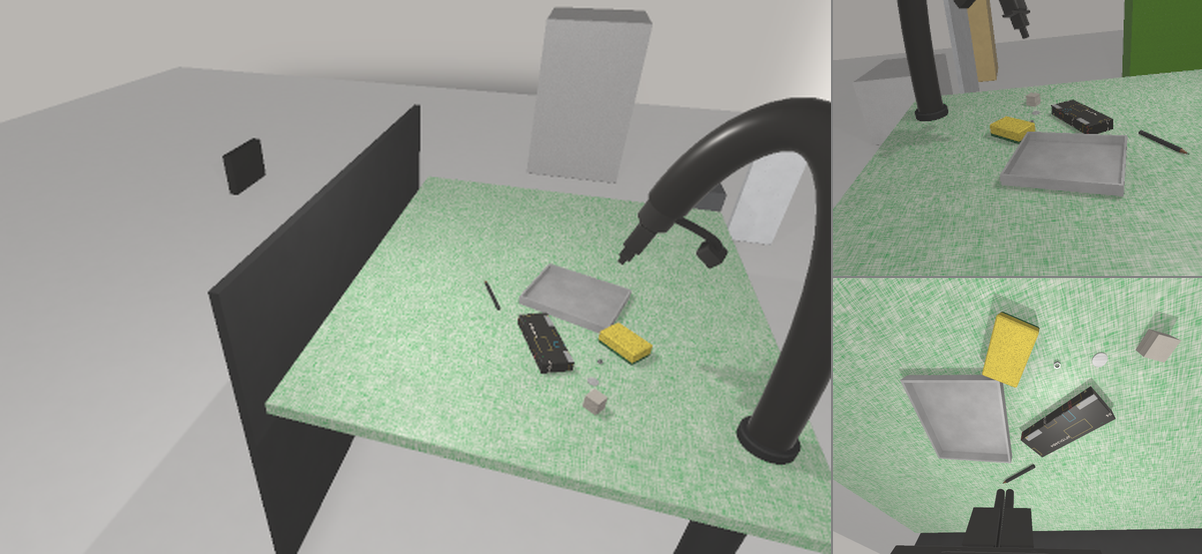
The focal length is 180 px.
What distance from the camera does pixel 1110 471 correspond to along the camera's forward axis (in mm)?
416

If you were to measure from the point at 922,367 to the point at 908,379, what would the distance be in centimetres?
3.2

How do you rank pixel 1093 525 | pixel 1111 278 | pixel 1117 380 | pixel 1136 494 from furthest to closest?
1. pixel 1093 525
2. pixel 1136 494
3. pixel 1117 380
4. pixel 1111 278

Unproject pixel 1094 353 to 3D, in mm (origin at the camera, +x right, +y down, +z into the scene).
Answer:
(113, -91, 267)

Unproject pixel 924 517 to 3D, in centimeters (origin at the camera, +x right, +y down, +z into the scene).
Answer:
(-37.1, 40.4, 72.9)

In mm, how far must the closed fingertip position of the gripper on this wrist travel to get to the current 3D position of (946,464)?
398

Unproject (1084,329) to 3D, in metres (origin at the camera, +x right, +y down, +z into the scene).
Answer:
(0.091, -0.119, 0.250)

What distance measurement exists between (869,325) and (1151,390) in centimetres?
45.7

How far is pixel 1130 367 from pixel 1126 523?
50.8 cm

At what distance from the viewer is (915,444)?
17.90 inches

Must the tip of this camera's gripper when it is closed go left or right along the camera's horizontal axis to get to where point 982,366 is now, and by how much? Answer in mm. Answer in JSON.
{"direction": "left", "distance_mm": 49}

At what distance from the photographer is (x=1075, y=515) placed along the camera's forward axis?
56.0 cm

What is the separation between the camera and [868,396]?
0.378m

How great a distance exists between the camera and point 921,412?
369mm

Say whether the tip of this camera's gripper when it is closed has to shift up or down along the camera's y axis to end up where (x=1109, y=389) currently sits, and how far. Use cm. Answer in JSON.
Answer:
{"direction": "up", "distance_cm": 10.3}

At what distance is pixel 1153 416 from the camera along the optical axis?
317mm

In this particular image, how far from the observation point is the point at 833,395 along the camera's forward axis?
38.9 centimetres

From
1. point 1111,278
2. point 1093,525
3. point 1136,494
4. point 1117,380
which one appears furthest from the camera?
point 1093,525

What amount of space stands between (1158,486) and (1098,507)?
165 millimetres

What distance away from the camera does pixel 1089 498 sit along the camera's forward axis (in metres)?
0.493

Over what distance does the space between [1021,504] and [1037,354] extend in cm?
46.7

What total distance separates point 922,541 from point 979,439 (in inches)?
30.96

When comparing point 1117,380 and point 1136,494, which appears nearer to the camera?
point 1117,380

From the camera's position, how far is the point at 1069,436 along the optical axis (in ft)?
1.104

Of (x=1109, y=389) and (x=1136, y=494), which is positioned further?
(x=1136, y=494)

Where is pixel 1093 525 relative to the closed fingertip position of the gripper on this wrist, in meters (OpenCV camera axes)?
(0.253, 0.295, 0.449)

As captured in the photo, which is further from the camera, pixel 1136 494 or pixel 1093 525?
pixel 1093 525
